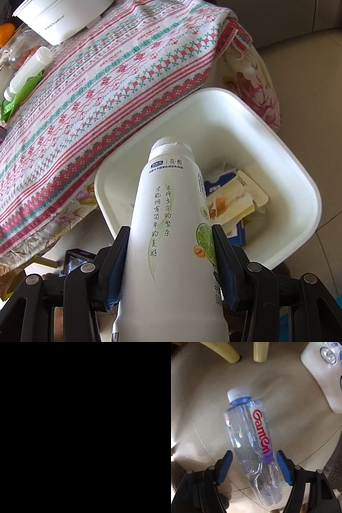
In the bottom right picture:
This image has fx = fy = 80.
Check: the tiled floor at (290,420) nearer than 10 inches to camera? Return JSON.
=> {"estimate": true}
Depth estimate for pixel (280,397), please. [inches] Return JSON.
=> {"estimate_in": 6.0}
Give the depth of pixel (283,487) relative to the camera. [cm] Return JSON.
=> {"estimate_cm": 16.7}
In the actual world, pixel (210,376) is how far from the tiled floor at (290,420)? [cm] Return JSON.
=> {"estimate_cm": 21.3}
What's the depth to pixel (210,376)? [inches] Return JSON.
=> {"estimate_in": 5.7}
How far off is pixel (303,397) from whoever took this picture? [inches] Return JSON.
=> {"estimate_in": 6.0}
